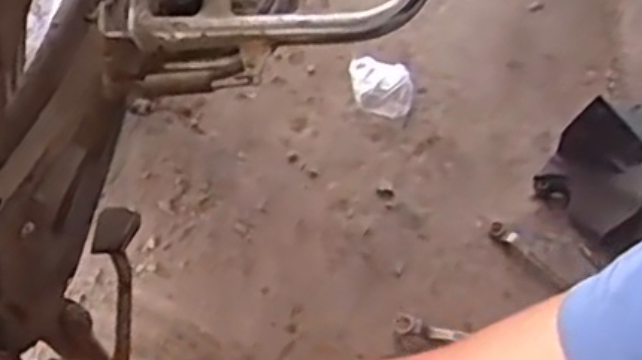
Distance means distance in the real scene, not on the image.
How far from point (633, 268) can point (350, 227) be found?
30.36 inches

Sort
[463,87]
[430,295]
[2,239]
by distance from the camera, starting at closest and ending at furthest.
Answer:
[2,239]
[430,295]
[463,87]

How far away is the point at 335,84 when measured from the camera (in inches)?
46.35

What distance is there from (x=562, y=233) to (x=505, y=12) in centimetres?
36.7

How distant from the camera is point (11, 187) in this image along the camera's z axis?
2.014 ft

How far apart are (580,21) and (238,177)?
52.5cm

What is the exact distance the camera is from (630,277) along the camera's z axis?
1.024 ft

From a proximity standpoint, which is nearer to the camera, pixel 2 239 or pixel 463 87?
pixel 2 239

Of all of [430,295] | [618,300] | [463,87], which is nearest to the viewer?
[618,300]

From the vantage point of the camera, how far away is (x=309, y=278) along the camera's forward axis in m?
1.046

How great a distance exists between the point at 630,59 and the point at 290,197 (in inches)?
19.29

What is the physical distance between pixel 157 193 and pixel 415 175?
0.324 metres

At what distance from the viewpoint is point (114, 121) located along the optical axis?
0.659 m

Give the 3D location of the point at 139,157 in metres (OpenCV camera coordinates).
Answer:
(-0.232, -0.029, 1.126)

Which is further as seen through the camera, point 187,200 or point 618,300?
point 187,200

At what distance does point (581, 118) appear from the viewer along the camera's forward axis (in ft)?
3.502

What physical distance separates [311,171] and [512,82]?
305 mm

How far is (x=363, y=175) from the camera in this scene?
1120 millimetres

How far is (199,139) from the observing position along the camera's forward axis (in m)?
1.131

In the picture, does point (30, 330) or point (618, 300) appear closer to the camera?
point (618, 300)

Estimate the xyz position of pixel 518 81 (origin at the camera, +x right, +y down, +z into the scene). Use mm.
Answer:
(265, -132, 1196)

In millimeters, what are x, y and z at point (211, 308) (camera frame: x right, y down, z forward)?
(-126, 147, 1017)

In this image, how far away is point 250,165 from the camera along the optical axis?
111.8 centimetres
